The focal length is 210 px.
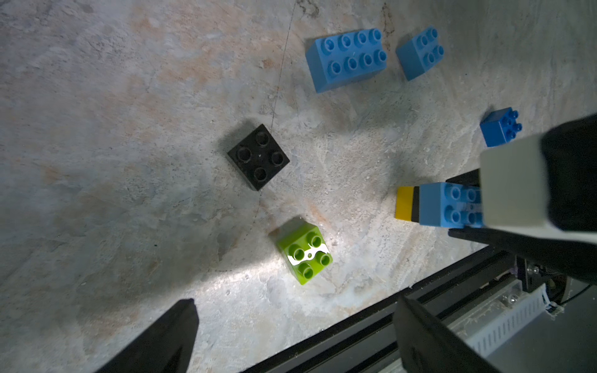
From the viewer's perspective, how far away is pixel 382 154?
0.207 m

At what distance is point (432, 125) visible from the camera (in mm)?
231

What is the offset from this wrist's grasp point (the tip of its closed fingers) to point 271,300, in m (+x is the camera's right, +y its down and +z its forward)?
(-0.019, 0.033, 0.075)

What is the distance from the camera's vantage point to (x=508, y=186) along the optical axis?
0.080 m

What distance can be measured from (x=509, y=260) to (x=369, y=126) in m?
0.287

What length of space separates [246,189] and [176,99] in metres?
0.074

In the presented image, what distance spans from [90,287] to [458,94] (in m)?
0.377

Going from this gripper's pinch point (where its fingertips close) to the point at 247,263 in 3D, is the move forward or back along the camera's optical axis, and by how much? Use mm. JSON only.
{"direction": "forward", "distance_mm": 67}

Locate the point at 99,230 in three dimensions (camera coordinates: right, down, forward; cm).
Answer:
(-12.1, 2.3, 12.9)

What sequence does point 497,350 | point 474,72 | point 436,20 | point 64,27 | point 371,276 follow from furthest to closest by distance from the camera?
point 497,350, point 474,72, point 436,20, point 371,276, point 64,27

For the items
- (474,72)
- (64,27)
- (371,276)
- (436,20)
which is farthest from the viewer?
(474,72)

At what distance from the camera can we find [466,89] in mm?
251

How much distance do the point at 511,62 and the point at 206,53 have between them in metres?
0.389

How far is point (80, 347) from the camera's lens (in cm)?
12.7

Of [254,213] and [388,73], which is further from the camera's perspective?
[388,73]

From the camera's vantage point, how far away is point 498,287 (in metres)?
0.281

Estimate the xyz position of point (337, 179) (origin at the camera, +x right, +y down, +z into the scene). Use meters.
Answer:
(0.039, -0.009, 0.190)

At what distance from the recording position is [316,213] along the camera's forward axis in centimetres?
18.3

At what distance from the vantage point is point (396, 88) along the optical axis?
212 mm

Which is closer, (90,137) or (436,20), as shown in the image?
(90,137)

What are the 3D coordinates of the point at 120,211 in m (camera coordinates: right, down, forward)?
(-0.111, 0.013, 0.133)

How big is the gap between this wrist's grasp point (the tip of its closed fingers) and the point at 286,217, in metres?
0.083

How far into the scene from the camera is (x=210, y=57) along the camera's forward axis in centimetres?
15.0

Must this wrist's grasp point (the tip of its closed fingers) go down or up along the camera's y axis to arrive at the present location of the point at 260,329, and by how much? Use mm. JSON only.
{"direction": "down", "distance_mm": 54}

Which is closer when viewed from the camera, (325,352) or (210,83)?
(210,83)

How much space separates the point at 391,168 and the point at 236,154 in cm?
15.4

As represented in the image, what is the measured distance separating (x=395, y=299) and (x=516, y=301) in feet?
0.732
